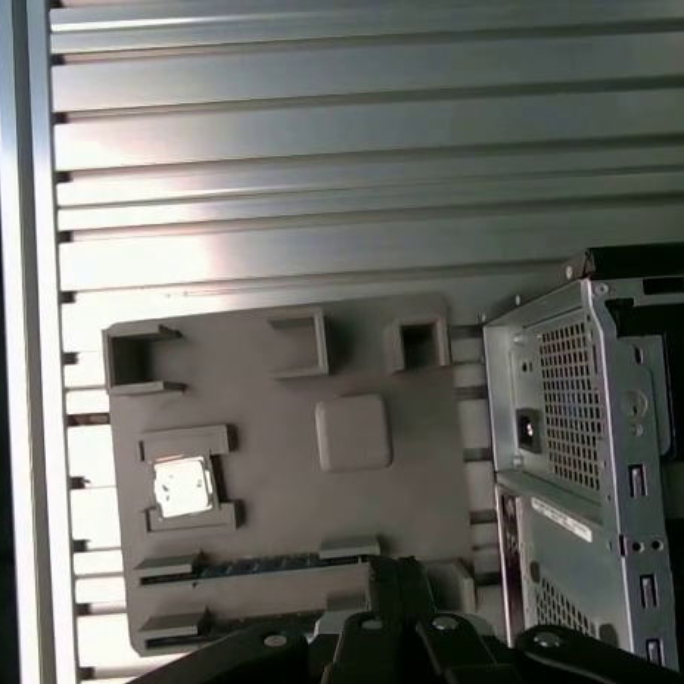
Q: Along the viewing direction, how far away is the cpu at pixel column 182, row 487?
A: 35.1cm
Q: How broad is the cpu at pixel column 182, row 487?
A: 3.7cm
